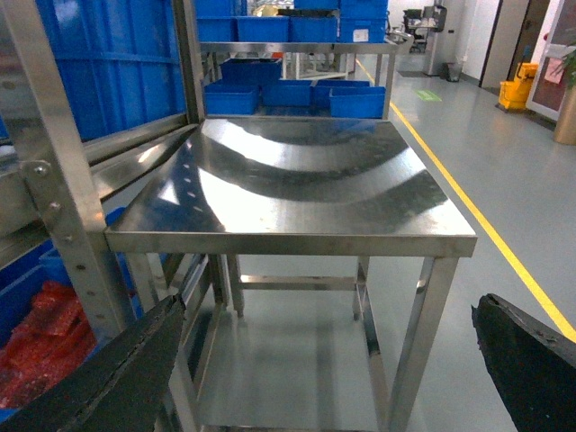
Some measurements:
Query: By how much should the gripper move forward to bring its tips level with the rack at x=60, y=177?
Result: about 31.7 cm
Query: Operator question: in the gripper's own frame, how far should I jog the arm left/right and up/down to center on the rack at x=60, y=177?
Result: left 29.1 cm, then down 9.5 cm
